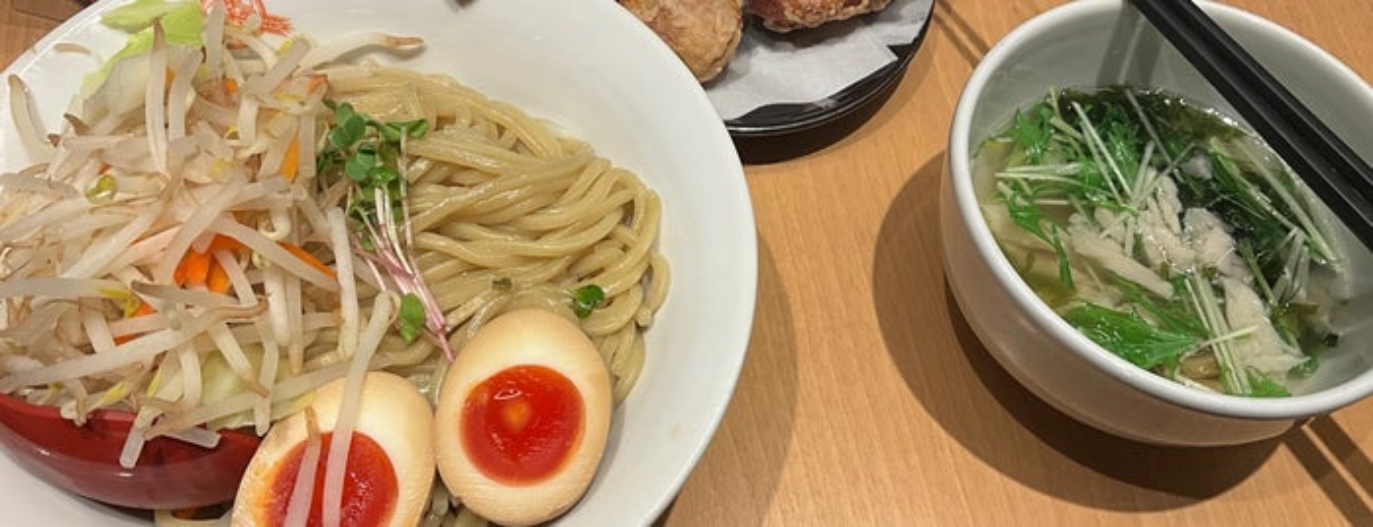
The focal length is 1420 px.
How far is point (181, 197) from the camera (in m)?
0.376
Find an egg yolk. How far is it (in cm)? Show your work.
Position in the image: (521, 423)
Opposite edges: (470, 459), (576, 388)
Apparent size = sqrt((576 - 470)**2 + (459 - 388)**2) = 128 px
Actual size ~ 3.2 cm
Distance from the camera = focal length * actual size / apparent size = 1420 * 3.2 / 128 = 35.5 cm
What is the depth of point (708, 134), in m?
0.396
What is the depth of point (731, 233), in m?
0.382
